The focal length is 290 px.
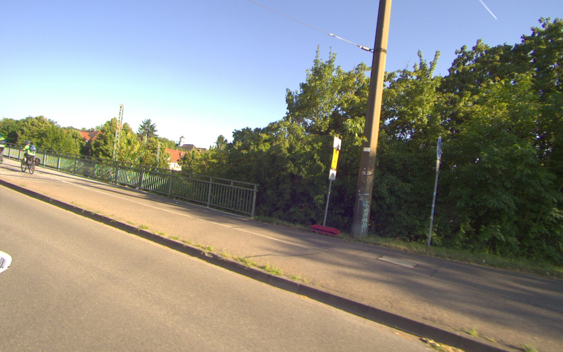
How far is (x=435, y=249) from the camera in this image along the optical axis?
28.2 feet

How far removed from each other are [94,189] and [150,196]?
7.52 feet

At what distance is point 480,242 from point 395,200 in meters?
3.15

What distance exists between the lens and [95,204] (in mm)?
8744

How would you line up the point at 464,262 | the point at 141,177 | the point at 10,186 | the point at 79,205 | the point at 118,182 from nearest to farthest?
the point at 464,262, the point at 79,205, the point at 10,186, the point at 118,182, the point at 141,177

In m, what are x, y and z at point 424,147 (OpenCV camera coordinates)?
(5.86, -1.44, 11.94)

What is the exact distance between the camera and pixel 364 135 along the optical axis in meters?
9.82

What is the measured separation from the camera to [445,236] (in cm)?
1018

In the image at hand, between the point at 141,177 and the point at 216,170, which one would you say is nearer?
the point at 216,170

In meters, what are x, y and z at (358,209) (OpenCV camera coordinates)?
(2.41, 0.76, 9.15)

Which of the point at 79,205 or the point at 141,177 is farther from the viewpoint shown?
the point at 141,177

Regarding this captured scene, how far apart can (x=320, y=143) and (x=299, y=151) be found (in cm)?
78

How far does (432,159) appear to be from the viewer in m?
9.69

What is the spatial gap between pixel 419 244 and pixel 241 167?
743 centimetres

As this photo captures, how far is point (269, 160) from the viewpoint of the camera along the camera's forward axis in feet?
33.7

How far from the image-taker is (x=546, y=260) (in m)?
9.14

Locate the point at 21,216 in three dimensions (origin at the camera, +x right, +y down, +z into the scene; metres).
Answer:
(-5.98, 0.72, 6.62)

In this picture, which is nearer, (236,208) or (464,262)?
(464,262)

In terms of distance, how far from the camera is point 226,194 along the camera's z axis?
40.1ft

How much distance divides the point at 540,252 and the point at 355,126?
22.9 feet

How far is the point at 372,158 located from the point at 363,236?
236cm

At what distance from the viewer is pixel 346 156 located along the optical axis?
9.86 metres

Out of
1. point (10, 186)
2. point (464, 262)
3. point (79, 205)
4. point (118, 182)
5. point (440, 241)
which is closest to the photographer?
point (464, 262)
